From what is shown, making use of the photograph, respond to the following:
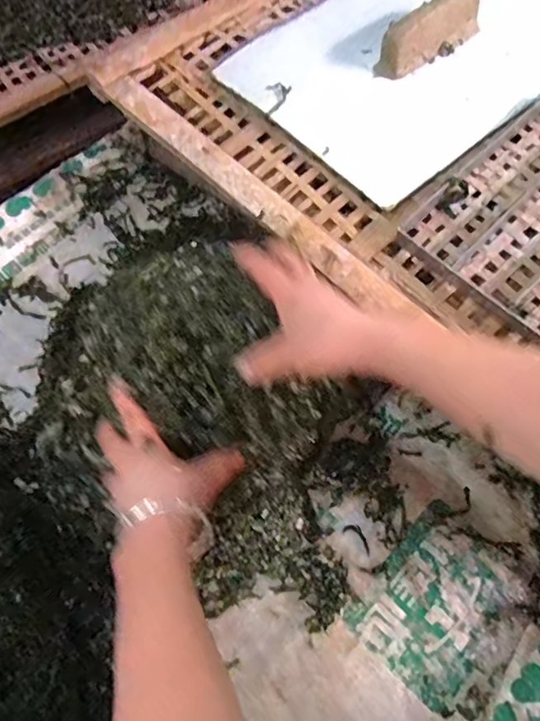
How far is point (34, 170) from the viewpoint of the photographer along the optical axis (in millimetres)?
858

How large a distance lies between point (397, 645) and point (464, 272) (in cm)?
34.3

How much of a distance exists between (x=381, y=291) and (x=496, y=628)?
1.055 ft

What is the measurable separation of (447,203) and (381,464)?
0.267m

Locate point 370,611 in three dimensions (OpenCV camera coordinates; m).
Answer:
(0.095, 0.234, 0.465)

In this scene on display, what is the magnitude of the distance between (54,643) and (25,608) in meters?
0.038

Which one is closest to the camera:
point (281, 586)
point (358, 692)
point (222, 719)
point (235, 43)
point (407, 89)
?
point (222, 719)

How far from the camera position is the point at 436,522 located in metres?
0.500

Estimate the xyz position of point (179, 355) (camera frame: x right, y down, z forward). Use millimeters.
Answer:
(-70, -4, 413)

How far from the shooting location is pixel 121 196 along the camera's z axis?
0.711 metres

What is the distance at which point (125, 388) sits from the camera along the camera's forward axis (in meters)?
0.428

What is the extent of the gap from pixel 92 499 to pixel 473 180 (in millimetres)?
470

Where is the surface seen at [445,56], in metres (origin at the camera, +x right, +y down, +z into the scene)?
(0.193, -0.331, 0.565)

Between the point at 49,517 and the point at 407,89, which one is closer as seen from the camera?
the point at 49,517

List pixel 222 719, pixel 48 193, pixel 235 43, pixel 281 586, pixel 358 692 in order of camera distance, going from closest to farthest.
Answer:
pixel 222 719, pixel 358 692, pixel 281 586, pixel 235 43, pixel 48 193

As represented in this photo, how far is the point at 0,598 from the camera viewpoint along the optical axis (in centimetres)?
42.9

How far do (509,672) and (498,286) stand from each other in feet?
1.102

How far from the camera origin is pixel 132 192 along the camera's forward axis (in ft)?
2.343

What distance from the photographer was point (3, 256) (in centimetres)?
67.7

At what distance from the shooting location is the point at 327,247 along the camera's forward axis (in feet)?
1.568

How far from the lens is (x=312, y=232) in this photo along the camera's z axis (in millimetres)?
485

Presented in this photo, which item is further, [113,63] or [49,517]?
[113,63]
